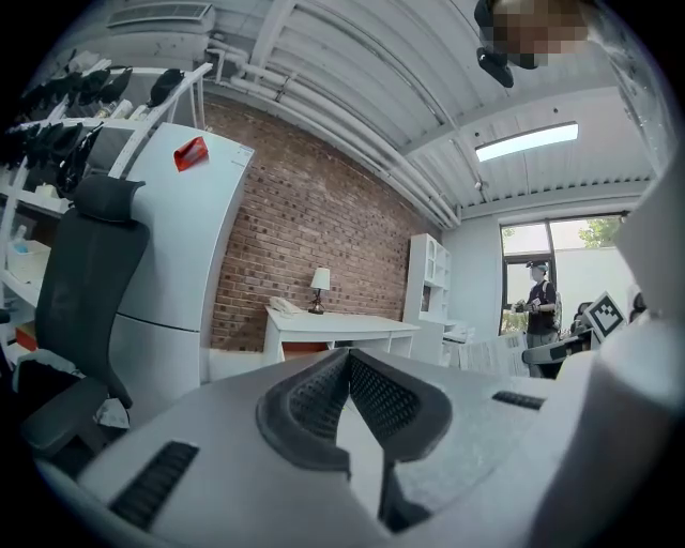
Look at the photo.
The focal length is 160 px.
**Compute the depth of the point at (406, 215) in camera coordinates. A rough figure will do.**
About 2.2 m

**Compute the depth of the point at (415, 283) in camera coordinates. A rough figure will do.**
About 2.0 m

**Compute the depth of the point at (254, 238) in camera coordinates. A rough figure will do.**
About 1.1 m

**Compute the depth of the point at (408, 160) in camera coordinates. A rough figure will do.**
About 1.7 m

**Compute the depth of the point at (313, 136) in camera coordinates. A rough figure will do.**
About 1.4 m

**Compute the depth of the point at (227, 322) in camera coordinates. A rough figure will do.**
About 1.0 m

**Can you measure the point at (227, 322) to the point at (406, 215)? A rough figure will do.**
About 2.5 m

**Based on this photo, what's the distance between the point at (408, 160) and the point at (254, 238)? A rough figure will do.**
About 1.9 m

